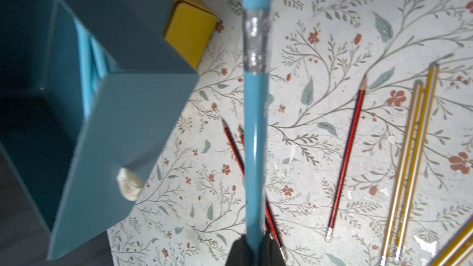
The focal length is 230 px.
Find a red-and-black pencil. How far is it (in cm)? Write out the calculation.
Pixel: (363, 85)
Edges: (327, 241), (365, 75)
Apparent span = sqrt((365 - 327)^2 + (241 - 75)^2) = 170 px
Physical span: about 18.4 cm
Depth = focal length * physical span / apparent span = 230 * 18.4 / 170 = 24.9 cm
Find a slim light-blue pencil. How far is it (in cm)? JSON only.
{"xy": [257, 160], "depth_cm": 7.7}
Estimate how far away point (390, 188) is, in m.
0.235
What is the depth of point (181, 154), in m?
0.407
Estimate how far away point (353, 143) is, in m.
0.250
